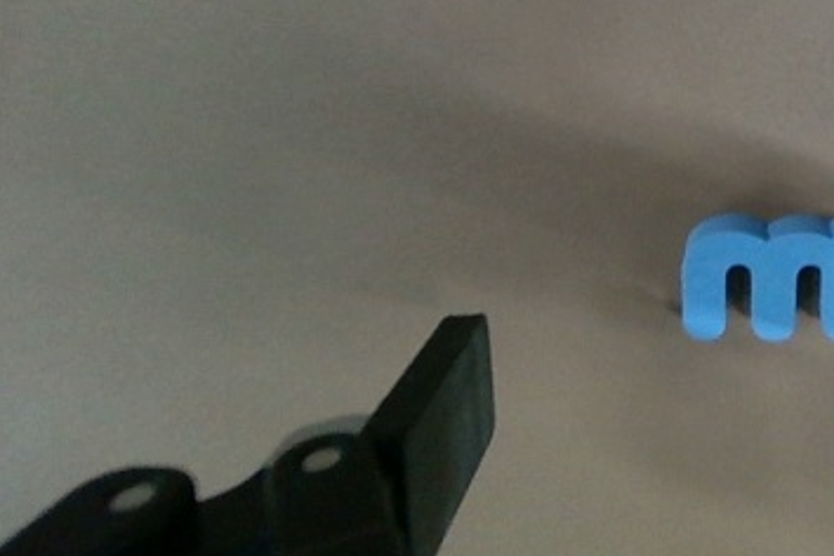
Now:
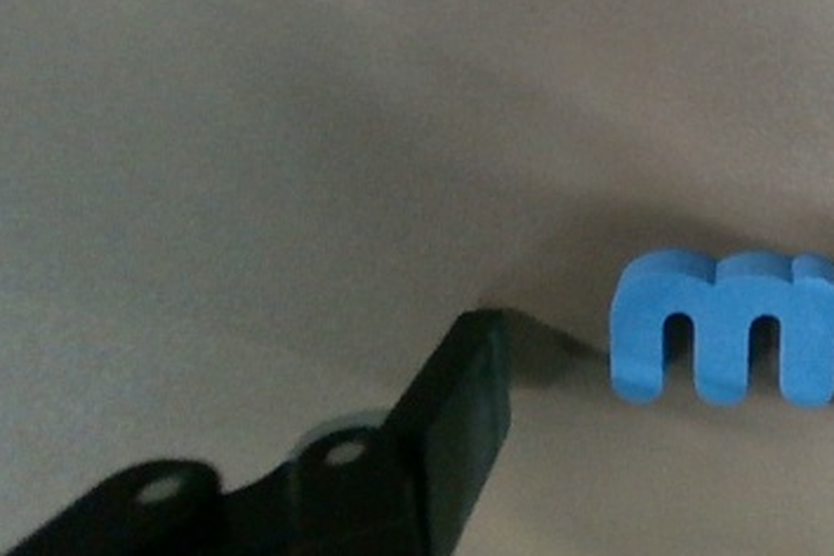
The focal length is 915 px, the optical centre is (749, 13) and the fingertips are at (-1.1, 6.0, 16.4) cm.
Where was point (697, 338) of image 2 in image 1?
[754, 285]
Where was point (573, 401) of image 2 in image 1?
[645, 337]
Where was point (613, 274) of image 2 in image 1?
[683, 232]
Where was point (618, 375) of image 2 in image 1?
[688, 316]
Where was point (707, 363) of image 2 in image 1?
[762, 306]
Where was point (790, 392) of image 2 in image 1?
[830, 329]
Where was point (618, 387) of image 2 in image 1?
[687, 326]
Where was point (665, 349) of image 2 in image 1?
[727, 294]
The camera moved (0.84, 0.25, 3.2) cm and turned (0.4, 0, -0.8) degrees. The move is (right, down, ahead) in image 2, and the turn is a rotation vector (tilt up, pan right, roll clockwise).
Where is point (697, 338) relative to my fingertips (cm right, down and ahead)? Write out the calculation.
Match in image 1: (754, 285)
Lens distortion: small
Without the rotation = (754, 285) rotated by (-0.4, 0, 0.8) degrees = (750, 292)
Disparity in x = 750 − 697 = 53 px
Pixels from centre = 750 − 749 = 1 px
Depth = (focal length × move right − pixels from centre × move ahead) / disparity = (915 × 0.84 − 1 × 3.2) / 53 = (768.6 − 3.2) / 53 = 765.4 / 53 = 14.4 cm
Right of the camera = (x − centre x) × depth / focal length = (697 − 749) × 14.4 / 915 = -0.8 cm
Down from the camera = (y − centre y) × depth / focal length = (338 − 13) × 14.4 / 915 = 5.1 cm
Offset = (right, down, depth) − fingertips = (-0.8, 5.1, 14.4) − (-1.1, 6.0, 16.4) = (0.3, -0.9, -2.0) cm
Is that point where the fingertips would close? maybe
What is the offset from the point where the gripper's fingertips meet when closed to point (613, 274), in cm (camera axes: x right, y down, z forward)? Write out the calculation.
Match in image 1: (683, 232)
Lens distortion: small
Without the rotation = (683, 232) rotated by (-0.4, 0, 0.8) degrees = (680, 238)
Disparity in x = 680 − 613 = 67 px
Pixels from centre = 680 − 749 = -69 px
Depth = (focal length × move right − pixels from centre × move ahead) / disparity = (915 × 0.84 − (-69) × 3.2) / 67 = (768.6 − (-220.8)) / 67 = 989.4 / 67 = 14.8 cm
Right of the camera = (x − centre x) × depth / focal length = (613 − 749) × 14.8 / 915 = -2.2 cm
Down from the camera = (y − centre y) × depth / focal length = (274 − 13) × 14.8 / 915 = 4.2 cm
Offset = (right, down, depth) − fingertips = (-2.2, 4.2, 14.8) − (-1.1, 6.0, 16.4) = (-1.1, -1.8, -1.6) cm
Is that point where the fingertips would close? no
